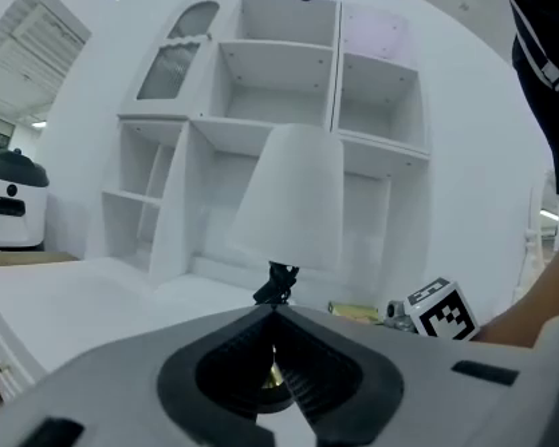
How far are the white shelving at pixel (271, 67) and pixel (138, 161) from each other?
Just about 23.7 in.
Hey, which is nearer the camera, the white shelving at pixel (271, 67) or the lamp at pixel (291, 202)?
The lamp is in front.
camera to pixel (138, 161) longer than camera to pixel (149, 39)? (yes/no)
no
